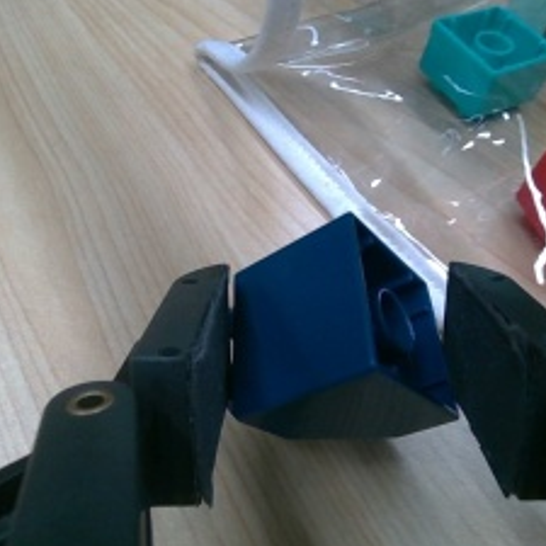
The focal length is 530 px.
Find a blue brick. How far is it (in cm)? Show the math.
Location: (491, 59)
Edges: (436, 23), (530, 99)
Apparent span = sqrt((530 - 436)**2 + (99 - 23)**2) = 121 px
Actual span ~ 4.2 cm
Distance = focal length * actual span / apparent span = 530 * 4.2 / 121 = 18.4 cm
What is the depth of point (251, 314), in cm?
9.4
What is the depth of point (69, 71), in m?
0.183
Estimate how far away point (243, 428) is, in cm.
12.1
